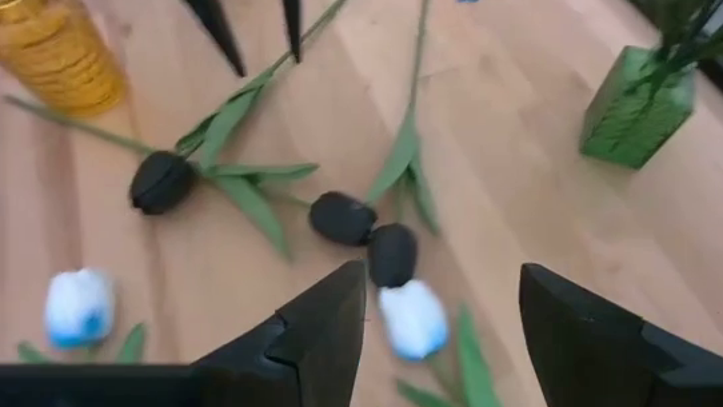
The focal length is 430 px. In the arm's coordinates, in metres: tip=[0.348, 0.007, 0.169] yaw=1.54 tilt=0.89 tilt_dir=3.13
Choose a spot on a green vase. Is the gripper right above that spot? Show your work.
Green vase: pixel (631, 119)
Where the gripper would land: (428, 382)
Error right in the image ≈ 0.149 m
Error up in the image ≈ 0.170 m
Image right, in the arm's axes = (cos(yaw), sin(yaw)) = (cos(1.54), sin(1.54)) = (0.031, 1.000)
Image up, in the arm's axes = (-sin(yaw), cos(yaw)) = (-1.000, 0.031)
Move = error right × image right + error up × image up = 0.149 × (0.031, 1.000) + 0.170 × (-1.000, 0.031) = (-0.165, 0.154) m
Goal = tip + move = (0.348, 0.007) + (-0.165, 0.154) = (0.183, 0.161) m
Distance to move = √((-0.165)² + 0.154²) = 0.226 m
Lined up (within 0.02 m)? 0.226 ≥ 0.02, so no
